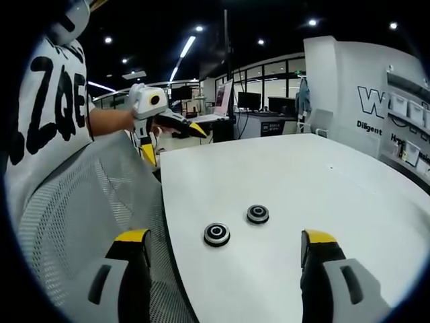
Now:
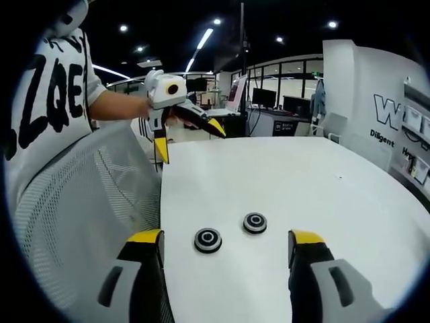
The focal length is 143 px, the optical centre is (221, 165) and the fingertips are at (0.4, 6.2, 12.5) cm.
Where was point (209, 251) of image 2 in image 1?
[219, 244]
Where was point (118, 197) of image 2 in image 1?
[119, 205]
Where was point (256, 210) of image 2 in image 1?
[258, 203]
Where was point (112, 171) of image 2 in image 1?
[112, 180]
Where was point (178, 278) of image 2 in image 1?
[193, 273]
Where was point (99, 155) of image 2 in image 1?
[100, 163]
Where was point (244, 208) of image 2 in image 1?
[245, 201]
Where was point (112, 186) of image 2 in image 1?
[113, 194]
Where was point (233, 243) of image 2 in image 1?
[239, 235]
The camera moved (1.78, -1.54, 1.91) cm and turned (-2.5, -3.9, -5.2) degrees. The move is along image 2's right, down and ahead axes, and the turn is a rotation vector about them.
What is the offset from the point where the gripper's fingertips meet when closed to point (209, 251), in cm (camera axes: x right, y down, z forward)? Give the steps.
Match in image 1: (219, 244)
Lens distortion: too large to triangulate
Estimated depth ≈ 18.7 cm
Right of the camera ≈ -1.9 cm
Down from the camera ≈ 13.0 cm
From the fingertips = (right, down, depth) - fingertips = (-1.9, 13.0, 18.7) - (0.4, 6.2, 12.5) = (-2.3, 6.8, 6.2) cm
Between the fingers? no
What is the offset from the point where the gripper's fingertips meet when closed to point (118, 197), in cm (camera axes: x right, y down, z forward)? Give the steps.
Match in image 1: (119, 205)
Lens distortion: too large to triangulate
Estimated depth ≈ 19.7 cm
Right of the camera ≈ -18.1 cm
Down from the camera ≈ 5.7 cm
From the fingertips = (right, down, depth) - fingertips = (-18.1, 5.7, 19.7) - (0.4, 6.2, 12.5) = (-18.5, -0.5, 7.2) cm
Between the fingers? no
